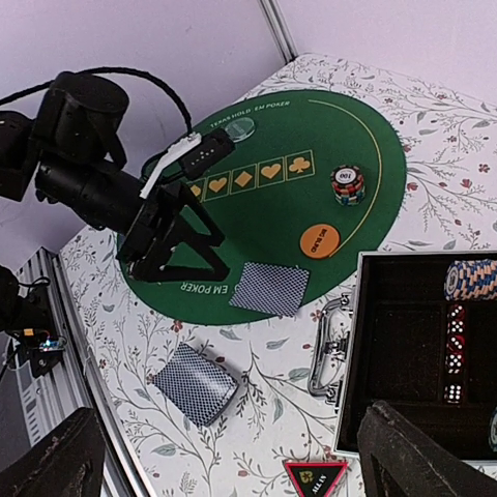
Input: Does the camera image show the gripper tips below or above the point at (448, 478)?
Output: above
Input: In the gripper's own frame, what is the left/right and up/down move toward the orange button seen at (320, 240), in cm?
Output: 11.4 centimeters to the right, then 8.4 centimeters down
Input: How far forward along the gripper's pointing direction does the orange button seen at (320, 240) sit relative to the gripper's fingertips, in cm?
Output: 31.8 centimeters
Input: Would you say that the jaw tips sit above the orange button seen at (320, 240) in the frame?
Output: no
